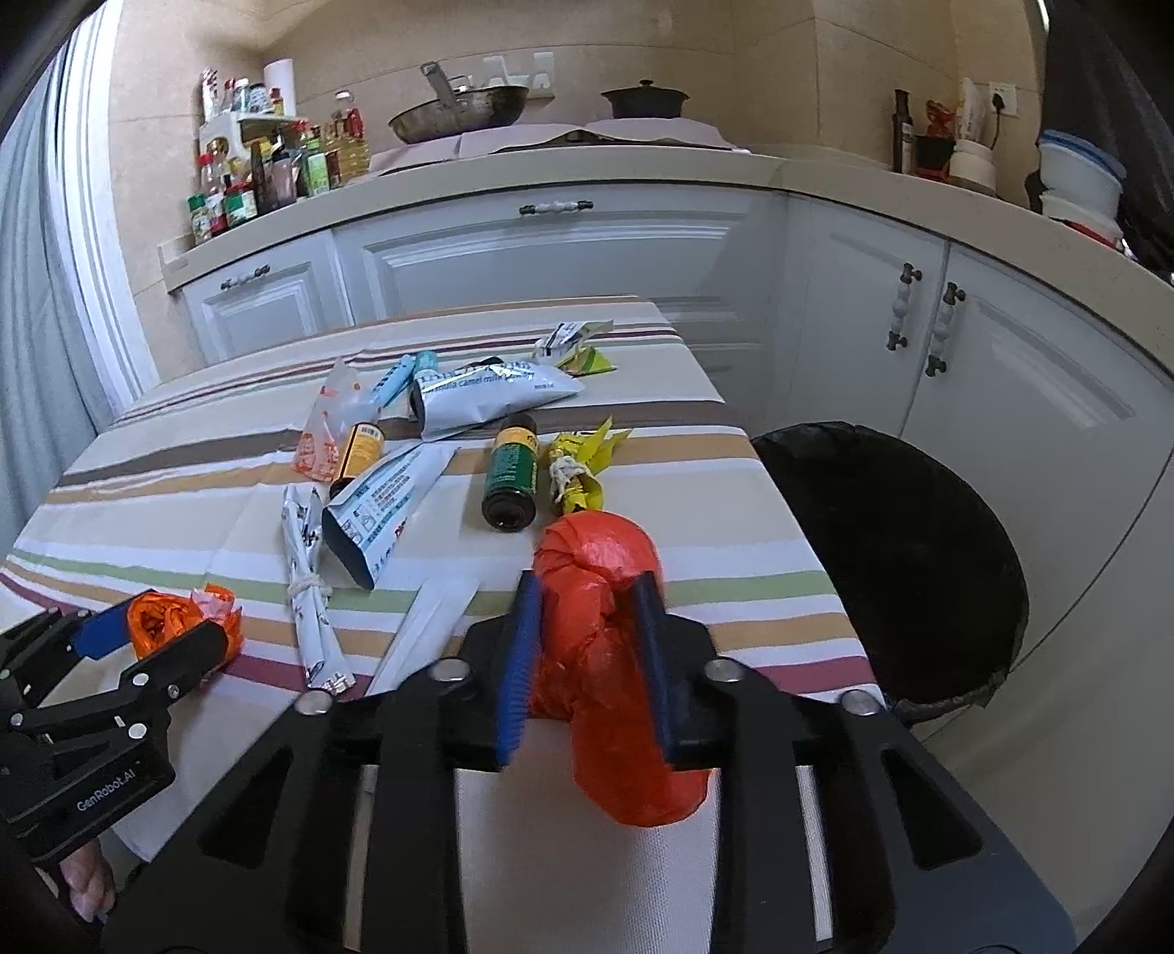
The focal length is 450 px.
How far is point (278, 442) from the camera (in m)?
0.270
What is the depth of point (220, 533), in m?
0.196
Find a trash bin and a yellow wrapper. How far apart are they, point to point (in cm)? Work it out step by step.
Trash bin: pixel (923, 568), depth ~ 33.4 cm
Yellow wrapper: pixel (577, 459), depth ~ 20.7 cm
Gap in the image plane ~ 33.3 cm
Depth gap = 33.4 - 20.7 = 12.7 cm
Straight-line distance = sqrt(gap in the image plane**2 + depth gap**2) = sqrt(33.3**2 + 12.7**2) = 35.6 cm
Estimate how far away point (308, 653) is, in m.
0.135
